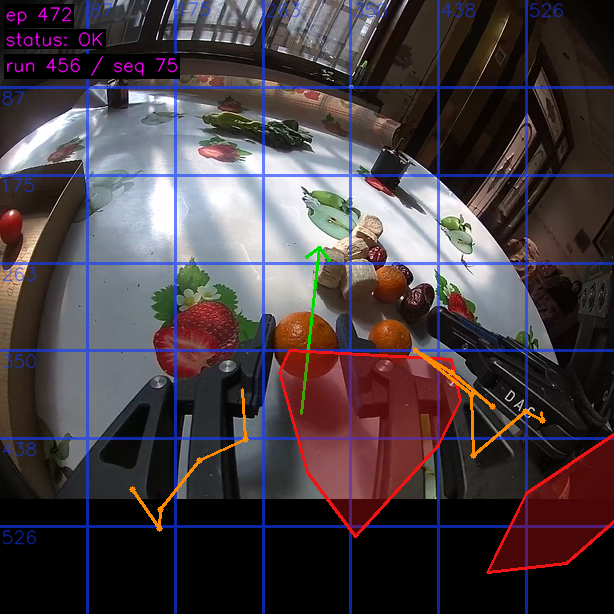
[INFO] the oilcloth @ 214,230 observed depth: 0.18m
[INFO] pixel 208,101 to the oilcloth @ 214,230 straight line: 0.44m
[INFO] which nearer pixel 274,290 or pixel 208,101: pixel 274,290
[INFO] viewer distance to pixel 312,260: 0.20m
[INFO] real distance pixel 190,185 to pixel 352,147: 0.39m
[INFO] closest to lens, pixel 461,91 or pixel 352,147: pixel 352,147
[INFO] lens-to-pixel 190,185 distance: 0.21m
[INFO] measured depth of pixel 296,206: 0.25m
